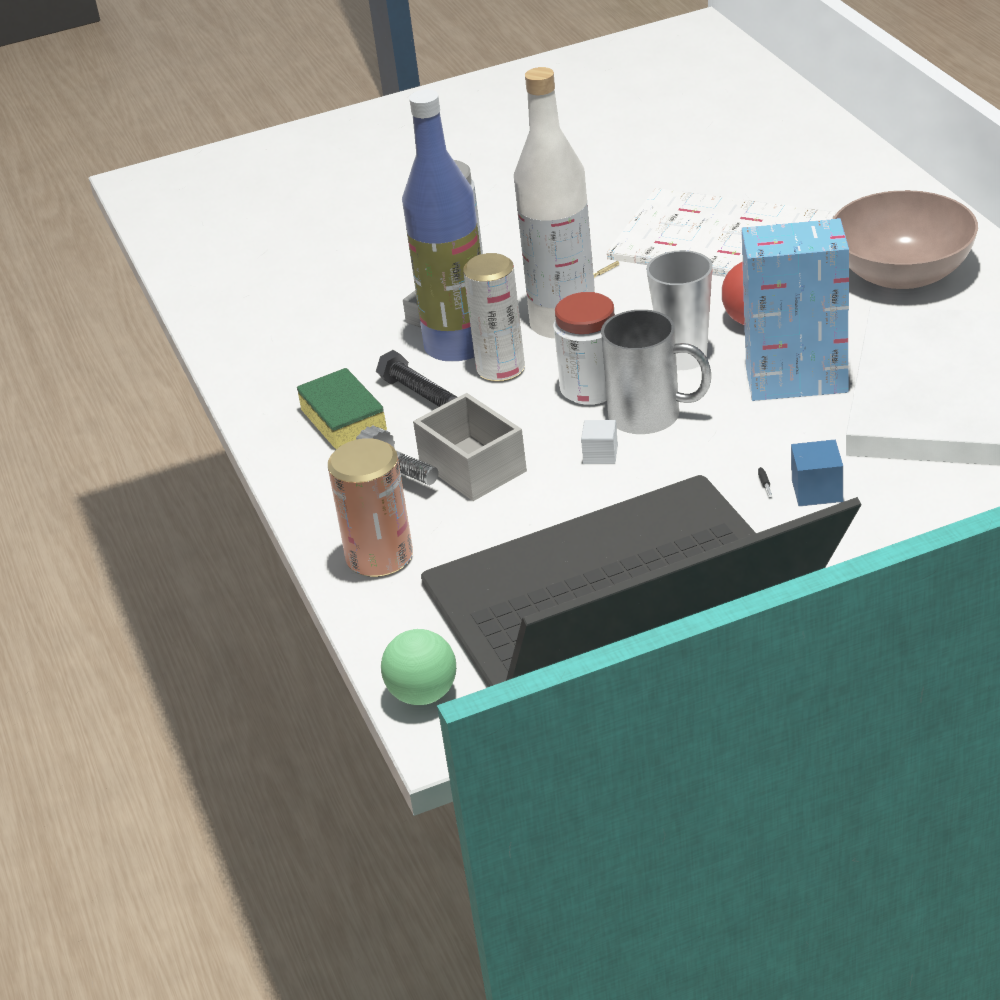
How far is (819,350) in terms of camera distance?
2.023 metres

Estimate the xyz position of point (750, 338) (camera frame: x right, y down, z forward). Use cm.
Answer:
(25.4, -16.4, 201.4)

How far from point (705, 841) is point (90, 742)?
4.725 ft

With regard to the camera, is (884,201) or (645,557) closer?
(645,557)

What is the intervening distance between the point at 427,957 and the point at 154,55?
2.757m

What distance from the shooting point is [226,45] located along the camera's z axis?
4.556 metres

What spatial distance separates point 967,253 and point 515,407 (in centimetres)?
52.6

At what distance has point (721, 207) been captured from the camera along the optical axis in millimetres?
2362

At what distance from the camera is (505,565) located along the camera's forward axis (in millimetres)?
1873

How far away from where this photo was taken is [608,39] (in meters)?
2.781

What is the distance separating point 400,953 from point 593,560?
767 millimetres

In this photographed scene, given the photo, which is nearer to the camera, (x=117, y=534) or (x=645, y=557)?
(x=645, y=557)

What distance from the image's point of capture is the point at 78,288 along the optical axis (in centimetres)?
375.4

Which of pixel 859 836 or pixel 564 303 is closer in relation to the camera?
pixel 859 836

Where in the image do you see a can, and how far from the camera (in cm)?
[370,507], 184.2 cm

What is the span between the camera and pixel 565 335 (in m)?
2.039

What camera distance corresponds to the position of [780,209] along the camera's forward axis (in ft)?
7.692

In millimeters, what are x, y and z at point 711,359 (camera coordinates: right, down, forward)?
(227, -151, 2130)
